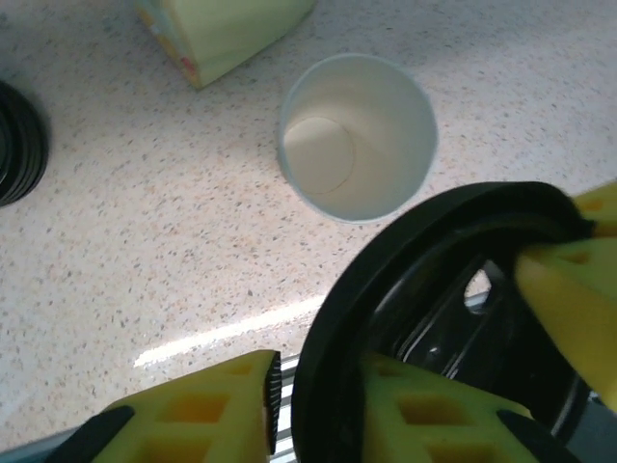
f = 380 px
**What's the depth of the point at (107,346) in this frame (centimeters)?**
About 28.8 cm from the camera.

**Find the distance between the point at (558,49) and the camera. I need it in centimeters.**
Maybe 33.4 cm.

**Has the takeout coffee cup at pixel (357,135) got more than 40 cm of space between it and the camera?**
nope

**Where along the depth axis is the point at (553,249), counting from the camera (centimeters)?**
Approximately 8.8 cm.

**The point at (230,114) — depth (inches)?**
Approximately 11.3 in.

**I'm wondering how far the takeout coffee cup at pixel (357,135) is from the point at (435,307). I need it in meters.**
I'd say 0.222 m.

